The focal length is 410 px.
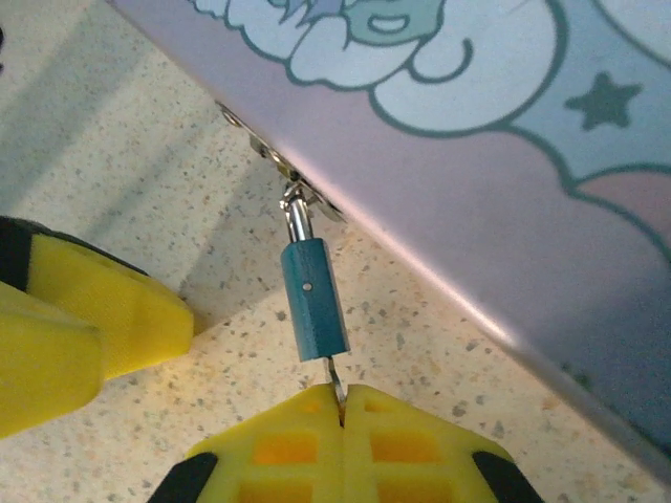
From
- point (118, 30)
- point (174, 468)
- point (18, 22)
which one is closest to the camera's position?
point (174, 468)

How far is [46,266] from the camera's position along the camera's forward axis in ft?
0.438

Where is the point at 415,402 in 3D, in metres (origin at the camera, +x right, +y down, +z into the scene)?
(0.021, 0.039, 0.108)

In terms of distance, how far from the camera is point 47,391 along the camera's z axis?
0.075 m

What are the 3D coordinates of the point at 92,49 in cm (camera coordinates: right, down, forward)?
(-17.1, -14.5, 28.5)

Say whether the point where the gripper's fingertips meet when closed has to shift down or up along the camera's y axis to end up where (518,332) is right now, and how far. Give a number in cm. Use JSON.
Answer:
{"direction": "up", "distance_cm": 2.6}

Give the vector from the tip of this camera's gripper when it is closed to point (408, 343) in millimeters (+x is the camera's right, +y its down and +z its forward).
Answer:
(18, -10, 21)

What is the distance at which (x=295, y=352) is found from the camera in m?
0.130

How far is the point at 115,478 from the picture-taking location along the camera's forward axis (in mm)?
147

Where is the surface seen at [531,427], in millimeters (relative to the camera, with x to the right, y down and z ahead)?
(45, 40, 95)

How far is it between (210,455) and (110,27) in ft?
1.054

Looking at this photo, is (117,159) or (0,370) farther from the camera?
(117,159)

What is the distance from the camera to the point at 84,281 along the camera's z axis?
13.4 centimetres

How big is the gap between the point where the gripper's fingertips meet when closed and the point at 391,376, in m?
0.025

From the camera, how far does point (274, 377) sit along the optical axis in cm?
13.1

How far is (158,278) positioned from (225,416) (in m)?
0.069

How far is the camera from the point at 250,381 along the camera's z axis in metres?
0.134

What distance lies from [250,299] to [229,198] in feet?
0.153

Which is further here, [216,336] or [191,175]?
[191,175]

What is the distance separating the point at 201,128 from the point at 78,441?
0.472ft

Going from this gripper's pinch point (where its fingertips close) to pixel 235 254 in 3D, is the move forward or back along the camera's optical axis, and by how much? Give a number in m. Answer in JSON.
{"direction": "forward", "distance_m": 0.063}

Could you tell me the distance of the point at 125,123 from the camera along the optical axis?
0.229 m

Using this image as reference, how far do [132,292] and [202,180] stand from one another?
0.212 ft

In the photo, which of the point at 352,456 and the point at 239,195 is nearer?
the point at 352,456

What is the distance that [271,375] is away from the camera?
13.1 cm

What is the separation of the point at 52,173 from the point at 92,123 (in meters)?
0.040

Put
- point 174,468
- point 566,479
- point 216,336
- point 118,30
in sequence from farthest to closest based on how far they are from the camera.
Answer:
point 118,30, point 216,336, point 566,479, point 174,468
